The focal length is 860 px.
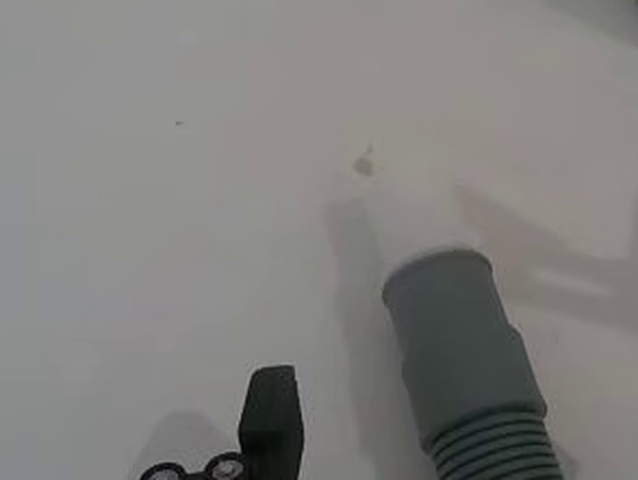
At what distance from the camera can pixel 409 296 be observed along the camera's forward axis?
187 millimetres

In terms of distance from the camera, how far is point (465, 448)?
0.163m

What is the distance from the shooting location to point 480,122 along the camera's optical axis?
0.774ft

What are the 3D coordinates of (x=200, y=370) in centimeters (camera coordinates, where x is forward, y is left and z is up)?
(19.8, 2.6, -3.0)

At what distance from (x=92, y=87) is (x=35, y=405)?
0.302 feet

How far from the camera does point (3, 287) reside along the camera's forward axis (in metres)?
0.213

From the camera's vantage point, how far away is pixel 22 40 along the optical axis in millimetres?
257

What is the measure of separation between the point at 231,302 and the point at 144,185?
4.2 cm

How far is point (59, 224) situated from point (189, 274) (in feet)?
0.117

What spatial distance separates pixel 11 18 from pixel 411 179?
126 millimetres

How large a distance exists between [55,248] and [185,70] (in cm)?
6.4

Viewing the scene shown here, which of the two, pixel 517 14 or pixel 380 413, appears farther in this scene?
pixel 517 14

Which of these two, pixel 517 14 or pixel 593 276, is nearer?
pixel 593 276

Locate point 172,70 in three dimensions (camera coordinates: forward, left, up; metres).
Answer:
(0.249, 0.039, 0.047)

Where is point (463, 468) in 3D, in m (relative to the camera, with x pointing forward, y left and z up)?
(0.162, -0.028, -0.044)

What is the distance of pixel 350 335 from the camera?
0.202m

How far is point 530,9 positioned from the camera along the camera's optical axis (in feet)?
0.853

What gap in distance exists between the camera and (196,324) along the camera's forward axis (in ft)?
0.672

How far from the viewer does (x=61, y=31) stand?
25.8cm

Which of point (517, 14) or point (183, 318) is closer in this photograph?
point (183, 318)

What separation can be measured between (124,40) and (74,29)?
0.015 metres
